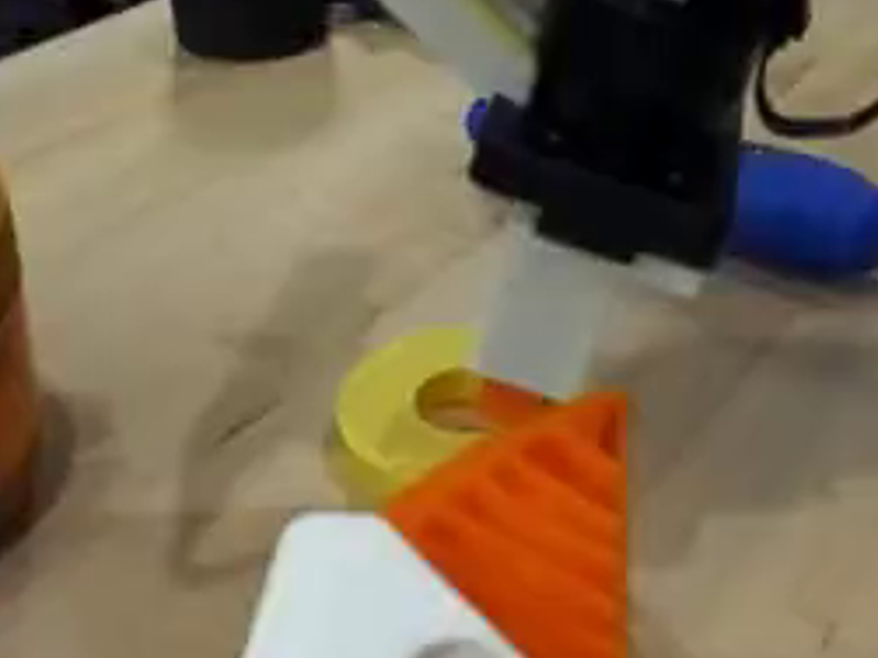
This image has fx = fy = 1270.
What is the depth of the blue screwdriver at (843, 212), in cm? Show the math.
Actual span ≈ 4.5 cm
Edges: (830, 278), (852, 168)
Span in pixels = √((852 − 830)² + (278 − 168)²) = 112 px
Distance = focal length × actual span / span in pixels = 1270 × 4.5 / 112 = 51.0 cm
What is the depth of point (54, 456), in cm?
42.3
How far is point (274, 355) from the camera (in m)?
0.474
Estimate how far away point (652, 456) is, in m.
0.436
